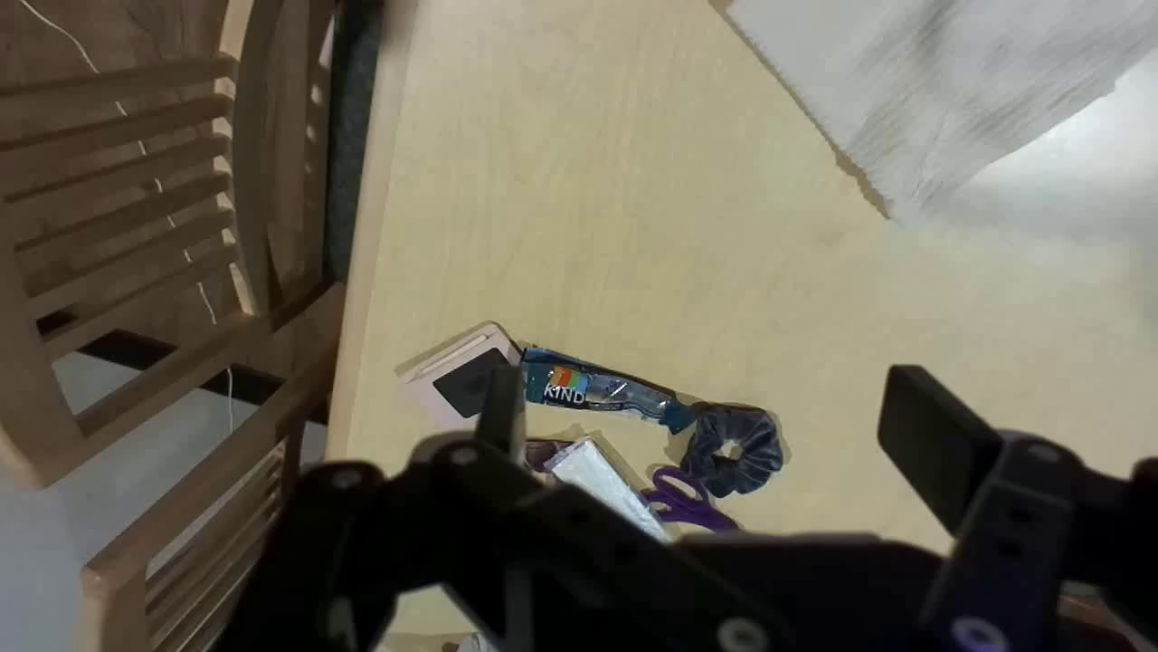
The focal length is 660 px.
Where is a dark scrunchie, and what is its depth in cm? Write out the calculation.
Location: (737, 424)
Endpoints: (692, 436), (780, 468)
Size in the image = √((780 - 692)² + (468 - 436)²) = 94 px
Real size ≈ 8.6 cm
Depth = focal length × real size / size in the image = 660 × 8.6 / 94 = 60.4 cm
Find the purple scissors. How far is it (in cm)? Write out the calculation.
Location: (689, 508)
Endpoints: (673, 521), (705, 491)
Size in the image = √((705 - 673)² + (521 - 491)²) = 44 px
Real size ≈ 4.7 cm
Depth = focal length × real size / size in the image = 660 × 4.7 / 44 = 70.5 cm
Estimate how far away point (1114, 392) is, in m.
0.56
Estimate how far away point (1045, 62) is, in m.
0.43
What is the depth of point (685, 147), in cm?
49.4
